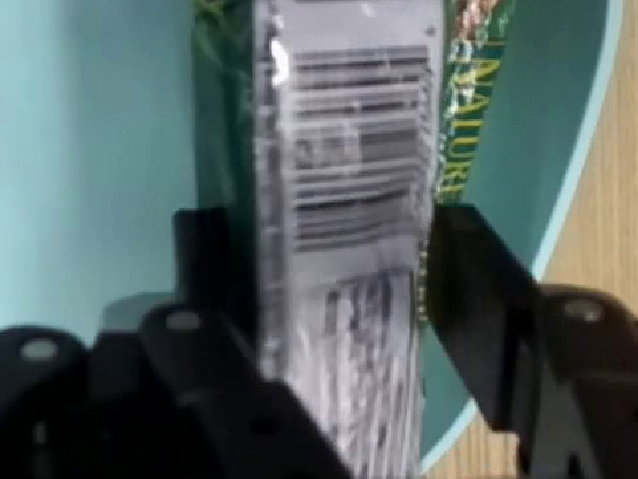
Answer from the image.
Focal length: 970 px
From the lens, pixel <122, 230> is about 207mm away.
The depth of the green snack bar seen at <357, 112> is 149mm.
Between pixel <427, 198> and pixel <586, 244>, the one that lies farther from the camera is pixel <586, 244>.
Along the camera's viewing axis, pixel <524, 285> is 142mm out.
